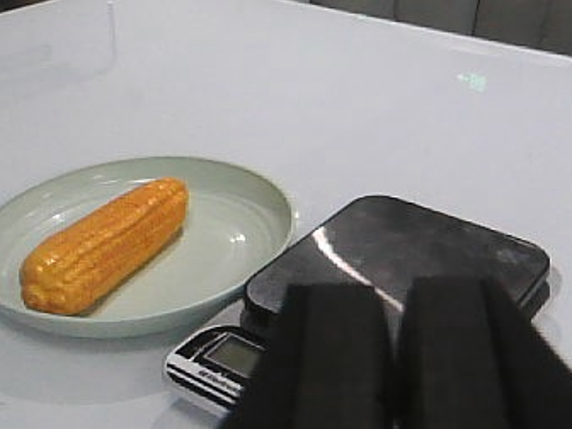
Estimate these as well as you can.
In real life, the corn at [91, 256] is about 12.5 cm long.
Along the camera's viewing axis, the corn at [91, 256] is 48.0 cm out.
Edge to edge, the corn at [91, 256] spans 4.4 cm.
